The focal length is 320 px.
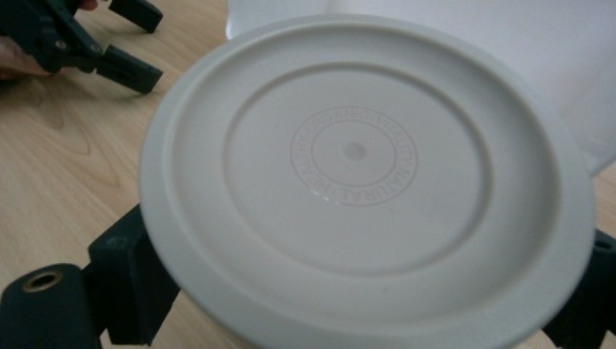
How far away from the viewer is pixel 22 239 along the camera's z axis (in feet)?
0.584

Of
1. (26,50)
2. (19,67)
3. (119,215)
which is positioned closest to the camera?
(119,215)

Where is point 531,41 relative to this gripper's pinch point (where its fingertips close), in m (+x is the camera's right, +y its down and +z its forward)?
(0.145, -0.100, 0.103)

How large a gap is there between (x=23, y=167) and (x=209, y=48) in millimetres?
172

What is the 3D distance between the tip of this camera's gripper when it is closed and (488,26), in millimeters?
202

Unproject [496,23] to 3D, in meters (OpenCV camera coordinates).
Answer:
(0.134, -0.107, 0.222)

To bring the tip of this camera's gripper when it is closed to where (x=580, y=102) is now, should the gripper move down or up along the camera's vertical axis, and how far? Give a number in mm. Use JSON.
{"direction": "up", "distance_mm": 57}

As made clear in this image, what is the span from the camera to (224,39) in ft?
0.988

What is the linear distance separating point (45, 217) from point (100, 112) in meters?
0.091

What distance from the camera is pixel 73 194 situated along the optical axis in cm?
19.6

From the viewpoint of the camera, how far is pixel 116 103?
24.7cm

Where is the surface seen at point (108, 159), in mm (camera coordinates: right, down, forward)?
(-135, -11, 214)

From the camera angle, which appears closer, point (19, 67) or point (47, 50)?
point (47, 50)

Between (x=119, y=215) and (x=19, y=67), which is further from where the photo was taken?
(x=19, y=67)

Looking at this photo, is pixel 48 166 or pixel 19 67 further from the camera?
pixel 19 67

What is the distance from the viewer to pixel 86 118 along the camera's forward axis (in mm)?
237

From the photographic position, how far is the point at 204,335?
150 mm

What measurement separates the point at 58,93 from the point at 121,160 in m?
0.103

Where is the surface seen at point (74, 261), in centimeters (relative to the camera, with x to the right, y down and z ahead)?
(-12.7, 4.7, 17.1)

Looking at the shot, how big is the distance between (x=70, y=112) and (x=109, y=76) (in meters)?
0.046

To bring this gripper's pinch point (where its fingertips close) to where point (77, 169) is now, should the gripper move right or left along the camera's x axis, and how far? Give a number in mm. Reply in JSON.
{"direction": "left", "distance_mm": 161}

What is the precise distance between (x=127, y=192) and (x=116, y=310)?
0.490 ft

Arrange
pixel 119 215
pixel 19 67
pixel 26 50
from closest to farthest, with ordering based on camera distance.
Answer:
pixel 119 215
pixel 26 50
pixel 19 67

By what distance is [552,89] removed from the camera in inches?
8.67

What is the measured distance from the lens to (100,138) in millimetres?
225

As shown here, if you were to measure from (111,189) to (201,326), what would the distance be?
0.108 meters

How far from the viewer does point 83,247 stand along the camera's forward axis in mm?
176
